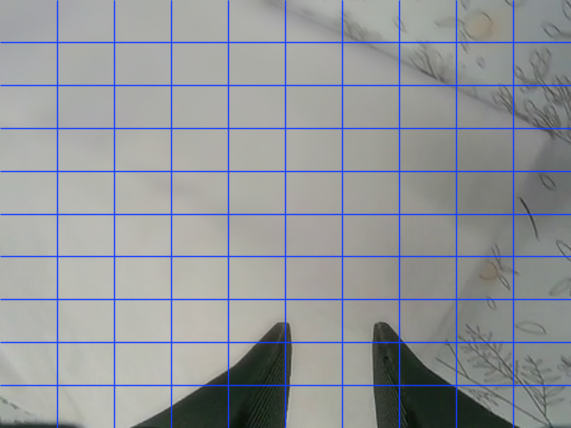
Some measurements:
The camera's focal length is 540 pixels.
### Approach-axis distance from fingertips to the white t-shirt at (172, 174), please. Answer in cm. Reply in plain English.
The fingertips would draw level with the white t-shirt at (172, 174) after a forward move of 12.0 cm.

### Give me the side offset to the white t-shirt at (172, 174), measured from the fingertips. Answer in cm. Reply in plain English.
With respect to the gripper tips, the lateral displacement of the white t-shirt at (172, 174) is 7.9 cm to the left.

